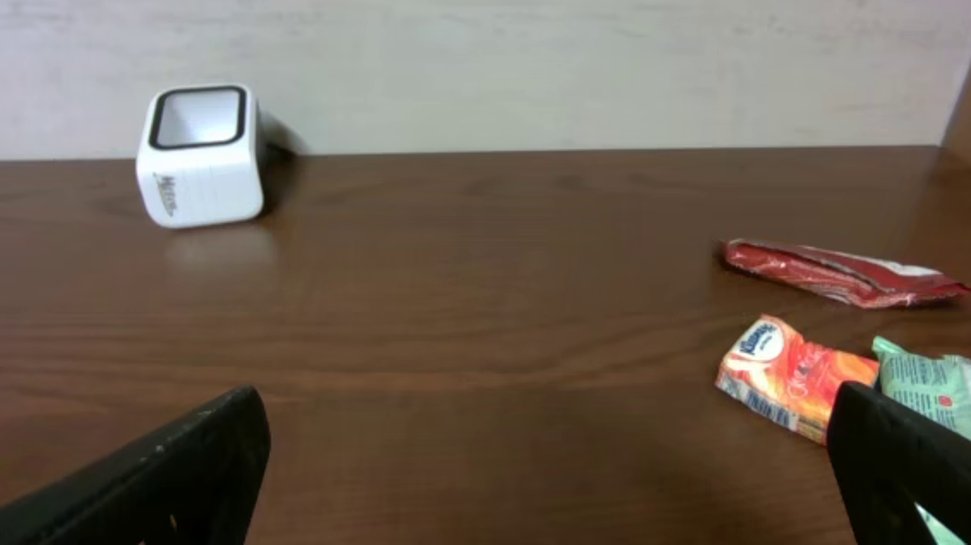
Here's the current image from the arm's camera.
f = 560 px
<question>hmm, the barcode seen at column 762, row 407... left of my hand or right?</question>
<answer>right</answer>
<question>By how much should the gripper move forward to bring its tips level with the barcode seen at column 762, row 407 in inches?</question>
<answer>about 6.6 in</answer>
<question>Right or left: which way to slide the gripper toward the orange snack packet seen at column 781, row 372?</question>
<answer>right</answer>
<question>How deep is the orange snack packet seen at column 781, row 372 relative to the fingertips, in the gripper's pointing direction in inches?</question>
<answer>about 6.9 in</answer>
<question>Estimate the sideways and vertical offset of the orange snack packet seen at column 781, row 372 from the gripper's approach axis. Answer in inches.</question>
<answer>right: 5.2 in, down: 5.0 in</answer>
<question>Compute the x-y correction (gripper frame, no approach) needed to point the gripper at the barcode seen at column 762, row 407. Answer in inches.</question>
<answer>right: 4.8 in, down: 5.6 in</answer>
